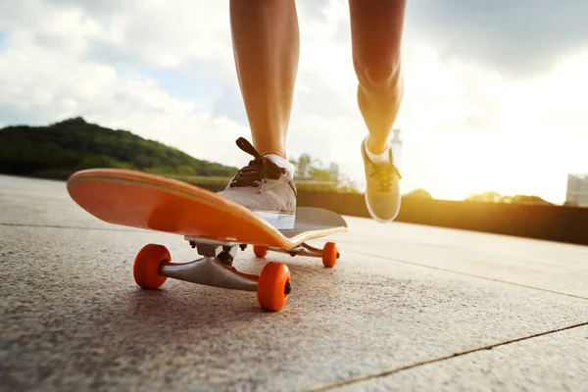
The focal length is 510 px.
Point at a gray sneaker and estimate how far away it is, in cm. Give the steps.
Location: (264, 189)
Opposite edges: (237, 139), (293, 226)
Size in pixels = √((293 − 237)² + (226 − 139)²) = 103 px
Real size ≈ 14.7 cm
Depth = focal length × real size / size in pixels = 510 × 14.7 / 103 = 72.8 cm
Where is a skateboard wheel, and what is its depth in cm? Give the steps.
Location: (273, 286)
Opposite edges: (269, 310), (277, 263)
Size in pixels = √((277 − 269)² + (310 − 263)²) = 48 px
Real size ≈ 5.4 cm
Depth = focal length × real size / size in pixels = 510 × 5.4 / 48 = 57.4 cm
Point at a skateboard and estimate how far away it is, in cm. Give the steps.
Location: (202, 231)
Opposite edges: (69, 192), (331, 267)
Size in pixels = √((331 − 69)² + (267 − 192)²) = 273 px
Real size ≈ 30.4 cm
Depth = focal length × real size / size in pixels = 510 × 30.4 / 273 = 56.8 cm
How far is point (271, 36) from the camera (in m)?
0.821
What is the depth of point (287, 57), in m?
0.871
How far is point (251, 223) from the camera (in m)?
0.551
